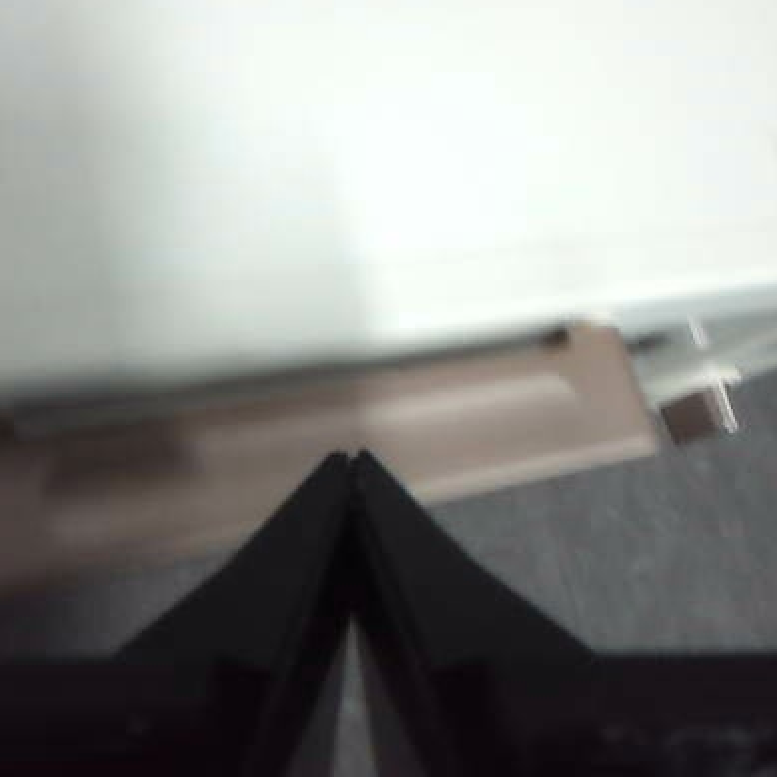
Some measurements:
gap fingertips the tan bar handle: 37 mm.
